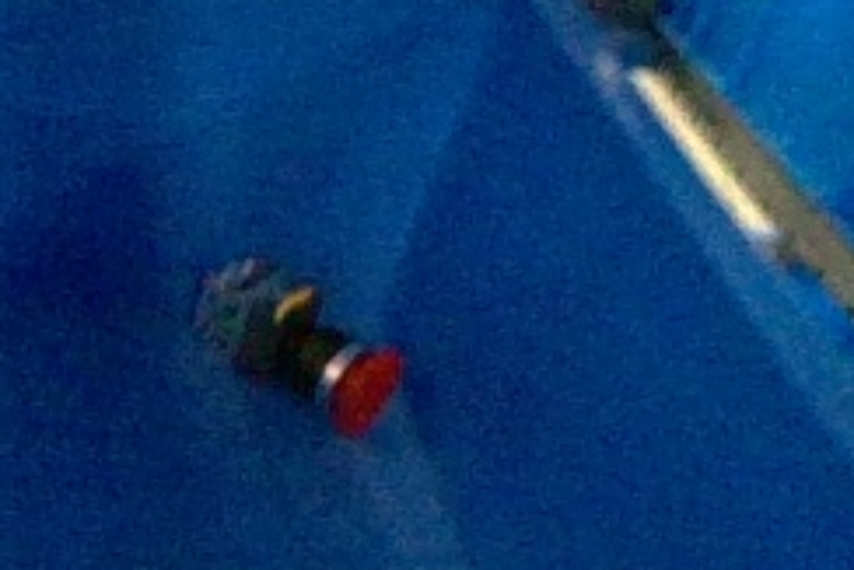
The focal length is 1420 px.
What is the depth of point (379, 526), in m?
0.505
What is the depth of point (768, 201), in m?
0.851
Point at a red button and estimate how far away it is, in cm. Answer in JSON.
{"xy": [309, 351], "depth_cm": 54.2}
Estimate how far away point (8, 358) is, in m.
0.538
